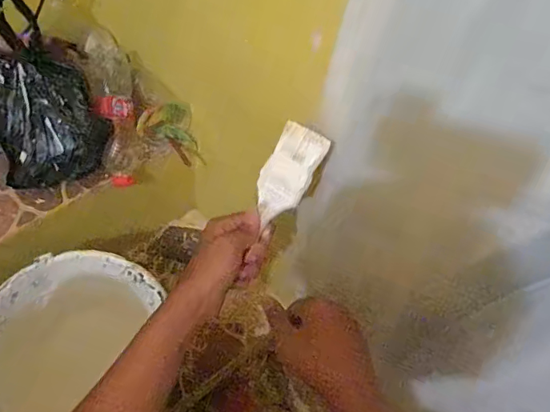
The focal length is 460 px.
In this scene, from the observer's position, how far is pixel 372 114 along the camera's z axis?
453 millimetres

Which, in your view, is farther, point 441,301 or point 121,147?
point 121,147

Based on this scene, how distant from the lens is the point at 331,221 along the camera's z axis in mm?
594

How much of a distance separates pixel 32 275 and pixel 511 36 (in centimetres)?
63.9

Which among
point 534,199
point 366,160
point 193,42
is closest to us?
point 534,199

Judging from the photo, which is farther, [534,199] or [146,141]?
[146,141]

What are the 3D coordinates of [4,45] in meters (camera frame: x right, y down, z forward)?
(-0.399, -0.238, 0.626)

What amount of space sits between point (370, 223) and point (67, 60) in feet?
1.603

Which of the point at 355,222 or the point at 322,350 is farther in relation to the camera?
the point at 355,222

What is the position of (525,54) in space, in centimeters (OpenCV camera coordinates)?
(16.4, -10.1, 32.2)

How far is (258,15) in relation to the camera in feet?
3.151

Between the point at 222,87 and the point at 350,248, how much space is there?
53.3 cm

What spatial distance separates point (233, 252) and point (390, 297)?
0.213 meters

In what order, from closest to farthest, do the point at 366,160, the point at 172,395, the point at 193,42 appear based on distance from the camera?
the point at 172,395 → the point at 366,160 → the point at 193,42

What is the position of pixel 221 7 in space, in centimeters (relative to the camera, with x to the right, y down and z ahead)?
(-11.3, -41.2, 93.1)

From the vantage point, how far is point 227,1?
3.044ft

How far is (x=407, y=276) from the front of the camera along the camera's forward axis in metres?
0.541

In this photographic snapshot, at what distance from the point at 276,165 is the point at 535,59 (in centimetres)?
24.4

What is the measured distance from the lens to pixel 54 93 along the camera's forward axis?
2.072 ft

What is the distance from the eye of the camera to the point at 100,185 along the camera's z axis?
2.279ft

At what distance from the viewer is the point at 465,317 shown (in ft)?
1.612

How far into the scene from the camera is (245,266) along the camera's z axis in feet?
1.625

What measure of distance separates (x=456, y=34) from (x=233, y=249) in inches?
10.55
